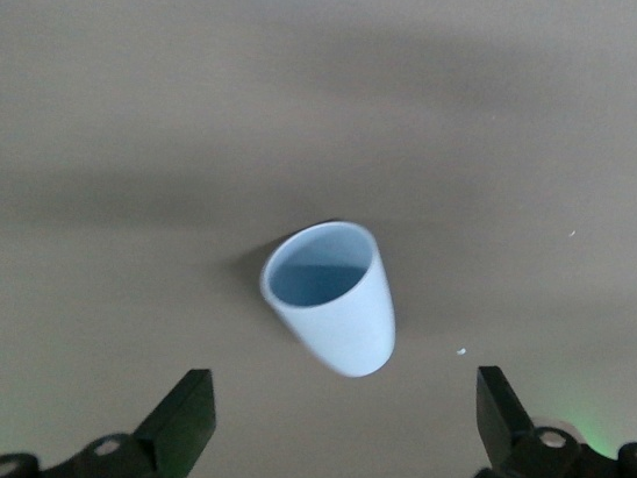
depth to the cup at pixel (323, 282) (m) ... 0.355
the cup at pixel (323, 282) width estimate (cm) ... 8.3
